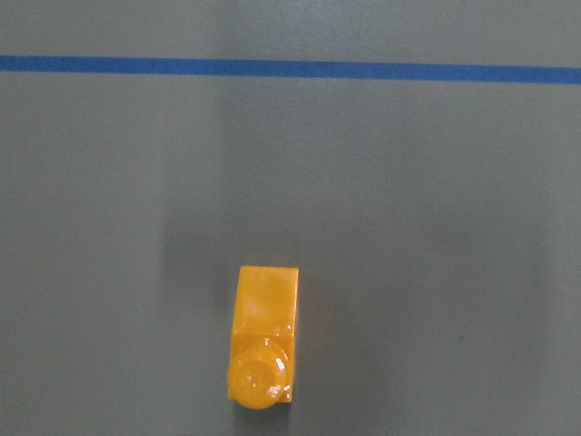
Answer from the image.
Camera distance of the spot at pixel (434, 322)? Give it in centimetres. Approximately 23.8 cm.
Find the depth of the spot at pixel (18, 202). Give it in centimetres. Approximately 25.1 cm.
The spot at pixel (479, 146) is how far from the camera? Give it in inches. About 9.7 in.
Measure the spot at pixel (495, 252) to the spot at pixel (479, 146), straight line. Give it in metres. About 0.062 m apart.
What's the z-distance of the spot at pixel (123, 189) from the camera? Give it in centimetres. Depth: 25.0 cm.
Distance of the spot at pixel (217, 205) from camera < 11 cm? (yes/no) no
